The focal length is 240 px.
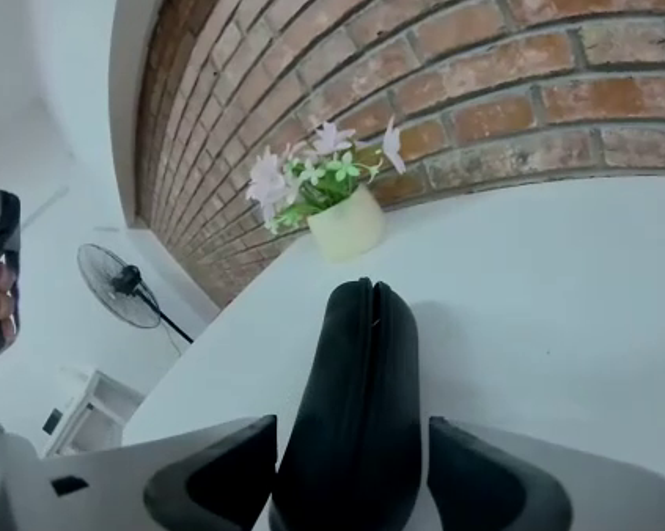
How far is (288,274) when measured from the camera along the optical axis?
0.433m

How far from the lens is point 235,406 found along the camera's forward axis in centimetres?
20.6

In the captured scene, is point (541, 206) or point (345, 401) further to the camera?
point (541, 206)

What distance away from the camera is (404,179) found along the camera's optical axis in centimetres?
37.2

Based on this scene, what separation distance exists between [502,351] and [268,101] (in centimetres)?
53.4

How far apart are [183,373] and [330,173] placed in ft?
1.273

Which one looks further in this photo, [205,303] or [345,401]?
[205,303]

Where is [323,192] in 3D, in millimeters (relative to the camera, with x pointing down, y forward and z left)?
(-89, 287, 12)

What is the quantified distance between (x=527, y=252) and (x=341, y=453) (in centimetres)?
20.9

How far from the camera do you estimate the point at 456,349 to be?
13.5cm

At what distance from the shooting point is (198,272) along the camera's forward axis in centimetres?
171.1

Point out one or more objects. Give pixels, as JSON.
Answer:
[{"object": "black glasses case", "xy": [352, 415]}, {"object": "white table", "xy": [639, 305]}]

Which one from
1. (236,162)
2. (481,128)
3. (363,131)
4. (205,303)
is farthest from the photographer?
(205,303)

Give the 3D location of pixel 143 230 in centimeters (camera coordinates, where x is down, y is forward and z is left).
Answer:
(-35.6, 183.9, 166.0)

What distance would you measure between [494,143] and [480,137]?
2.0 cm

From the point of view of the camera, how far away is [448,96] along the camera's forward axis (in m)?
0.258

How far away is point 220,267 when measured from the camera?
128.9cm

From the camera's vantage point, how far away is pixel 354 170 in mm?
247
